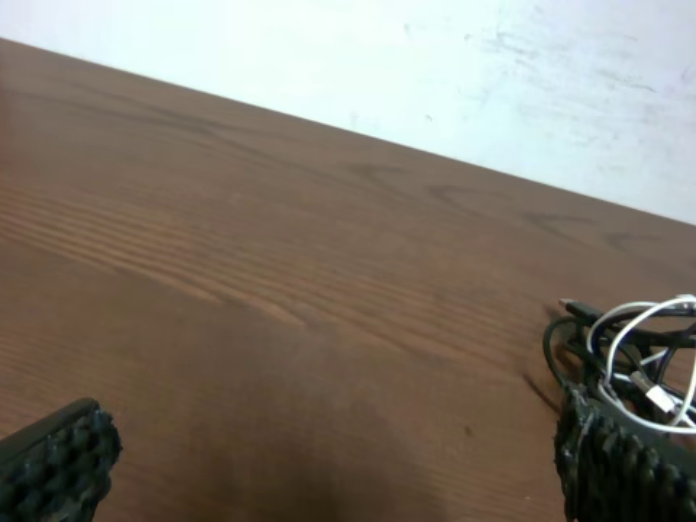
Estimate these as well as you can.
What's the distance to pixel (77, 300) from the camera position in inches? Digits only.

11.8

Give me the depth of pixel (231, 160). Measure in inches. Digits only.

19.1

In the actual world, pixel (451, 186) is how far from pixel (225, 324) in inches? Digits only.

13.0

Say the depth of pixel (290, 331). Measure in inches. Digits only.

12.5

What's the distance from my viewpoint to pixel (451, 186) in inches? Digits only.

21.2

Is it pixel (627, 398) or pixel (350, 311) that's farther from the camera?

pixel (350, 311)

